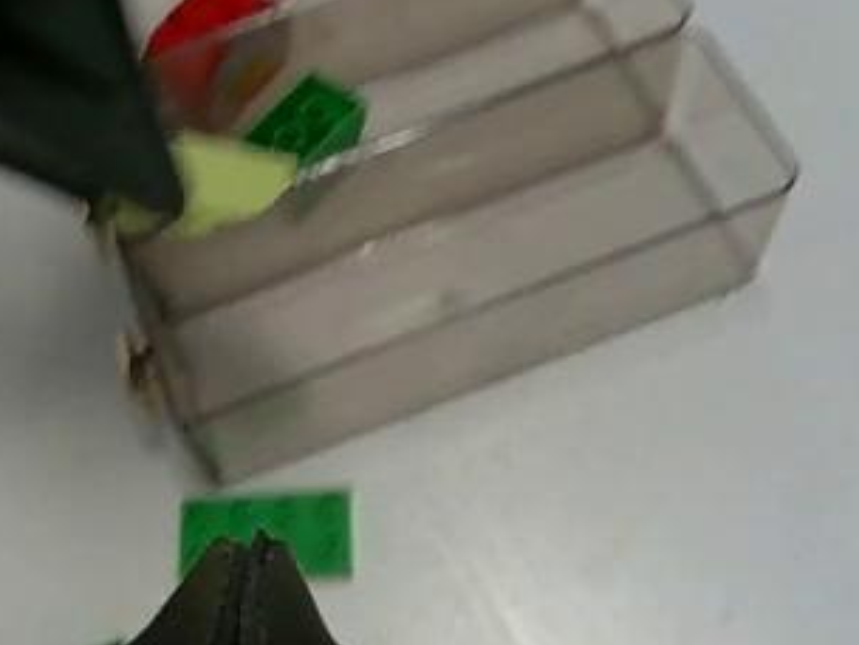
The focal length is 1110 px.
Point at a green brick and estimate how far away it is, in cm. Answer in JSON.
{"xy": [312, 524], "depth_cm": 40.5}
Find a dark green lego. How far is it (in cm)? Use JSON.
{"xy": [312, 125], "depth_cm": 45.9}
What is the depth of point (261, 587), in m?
0.12
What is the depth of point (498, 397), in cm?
42.1
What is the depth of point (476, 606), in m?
0.39
